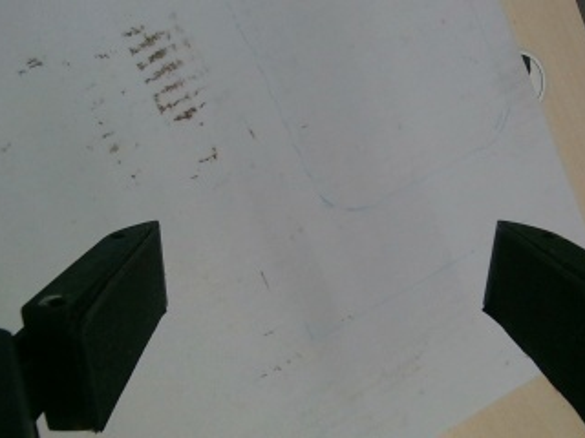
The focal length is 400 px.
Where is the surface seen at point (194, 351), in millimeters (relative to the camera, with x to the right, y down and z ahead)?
(-71, 96, 285)

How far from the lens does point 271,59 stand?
0.287 m

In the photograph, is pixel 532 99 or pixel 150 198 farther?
pixel 532 99

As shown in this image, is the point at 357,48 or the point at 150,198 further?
the point at 357,48

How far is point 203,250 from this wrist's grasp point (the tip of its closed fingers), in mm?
186

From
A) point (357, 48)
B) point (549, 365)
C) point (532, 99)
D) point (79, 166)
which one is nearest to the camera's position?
point (549, 365)

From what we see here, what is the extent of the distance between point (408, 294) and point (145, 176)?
0.217 meters

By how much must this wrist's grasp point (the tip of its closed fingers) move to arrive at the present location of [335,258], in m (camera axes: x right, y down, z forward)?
(0.025, 0.023, 0.190)

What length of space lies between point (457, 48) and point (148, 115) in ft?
0.796

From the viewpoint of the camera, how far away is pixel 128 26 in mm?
269

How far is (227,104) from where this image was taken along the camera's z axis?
0.283 metres

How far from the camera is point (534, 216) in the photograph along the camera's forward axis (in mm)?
333

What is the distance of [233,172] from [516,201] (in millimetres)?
233

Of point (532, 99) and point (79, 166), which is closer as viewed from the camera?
point (79, 166)

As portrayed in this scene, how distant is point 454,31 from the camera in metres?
0.313

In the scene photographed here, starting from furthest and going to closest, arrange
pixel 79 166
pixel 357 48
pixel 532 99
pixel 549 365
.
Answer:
pixel 532 99, pixel 357 48, pixel 79 166, pixel 549 365

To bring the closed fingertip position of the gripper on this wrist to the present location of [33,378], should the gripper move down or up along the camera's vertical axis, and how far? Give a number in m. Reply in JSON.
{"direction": "down", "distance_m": 0.020}

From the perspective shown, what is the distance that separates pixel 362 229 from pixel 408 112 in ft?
0.320

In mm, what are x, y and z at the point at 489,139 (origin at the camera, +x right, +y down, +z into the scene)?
(159, -64, 322)

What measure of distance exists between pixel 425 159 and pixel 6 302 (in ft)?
1.038

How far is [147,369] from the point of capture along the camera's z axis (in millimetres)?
280

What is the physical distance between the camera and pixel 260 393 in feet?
0.970

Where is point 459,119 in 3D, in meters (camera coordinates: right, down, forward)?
(0.133, -0.079, 0.317)

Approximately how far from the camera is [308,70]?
29.3cm

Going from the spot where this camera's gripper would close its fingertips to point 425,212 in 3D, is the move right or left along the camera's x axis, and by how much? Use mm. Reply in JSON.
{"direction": "right", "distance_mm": 97}

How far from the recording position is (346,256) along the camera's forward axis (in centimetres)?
30.4

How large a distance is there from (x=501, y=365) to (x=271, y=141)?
266 mm
